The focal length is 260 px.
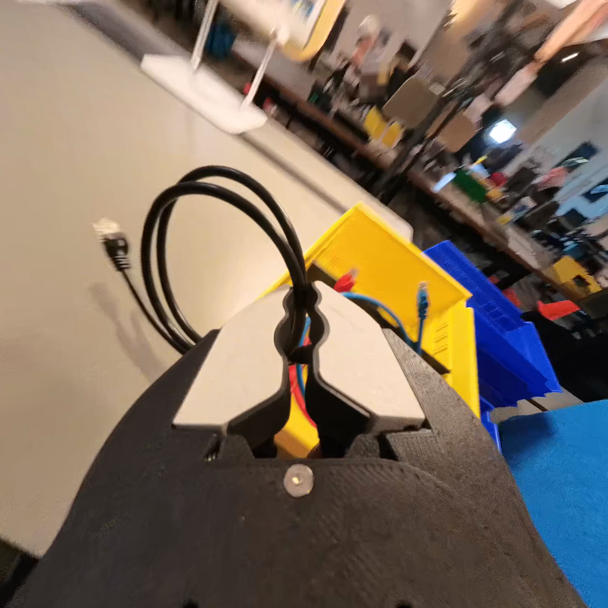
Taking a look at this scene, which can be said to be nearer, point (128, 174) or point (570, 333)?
point (128, 174)

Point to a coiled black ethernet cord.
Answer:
(184, 188)

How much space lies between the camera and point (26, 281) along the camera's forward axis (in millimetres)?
216

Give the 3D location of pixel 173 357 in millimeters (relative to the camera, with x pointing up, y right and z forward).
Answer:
(-50, -121, 236)

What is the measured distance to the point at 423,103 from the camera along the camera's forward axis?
4.999 ft

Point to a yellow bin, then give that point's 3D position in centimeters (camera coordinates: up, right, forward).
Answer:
(388, 263), at (6.2, 12.8, 38.7)

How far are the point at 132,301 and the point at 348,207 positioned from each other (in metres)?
0.485

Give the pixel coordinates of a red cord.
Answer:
(345, 281)

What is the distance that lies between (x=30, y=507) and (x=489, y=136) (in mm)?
4621

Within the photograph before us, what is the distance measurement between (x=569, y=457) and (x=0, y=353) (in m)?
0.725

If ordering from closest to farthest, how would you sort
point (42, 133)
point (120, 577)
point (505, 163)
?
point (120, 577) → point (42, 133) → point (505, 163)

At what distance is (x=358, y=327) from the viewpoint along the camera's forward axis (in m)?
0.096

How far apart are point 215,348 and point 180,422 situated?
1.05 inches

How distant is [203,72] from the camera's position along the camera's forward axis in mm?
602

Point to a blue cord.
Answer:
(422, 302)

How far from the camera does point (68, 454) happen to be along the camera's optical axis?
172 millimetres

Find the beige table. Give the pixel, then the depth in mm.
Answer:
(66, 148), 311 mm

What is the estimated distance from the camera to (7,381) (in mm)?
178

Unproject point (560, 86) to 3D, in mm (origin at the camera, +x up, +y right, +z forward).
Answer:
(3965, 4694, 4659)

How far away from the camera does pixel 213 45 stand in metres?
3.152

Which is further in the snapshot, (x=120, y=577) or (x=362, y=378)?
(x=362, y=378)

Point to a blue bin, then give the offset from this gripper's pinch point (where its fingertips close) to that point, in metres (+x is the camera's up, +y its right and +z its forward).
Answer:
[503,315], offset (-0.037, 0.469, 0.453)

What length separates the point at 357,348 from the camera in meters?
0.087
